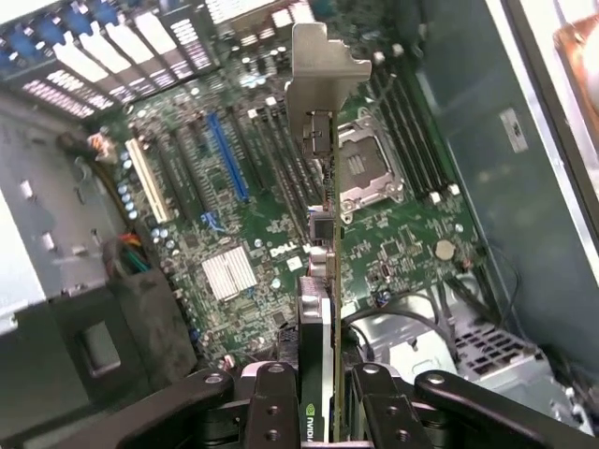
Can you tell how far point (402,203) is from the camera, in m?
0.373 m.
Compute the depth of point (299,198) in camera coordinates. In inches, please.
14.6 in.
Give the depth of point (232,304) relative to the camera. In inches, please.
14.7 in.
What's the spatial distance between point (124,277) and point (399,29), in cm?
34.9 cm.
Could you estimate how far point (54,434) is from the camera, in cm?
23.2 cm.
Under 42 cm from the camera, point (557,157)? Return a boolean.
True
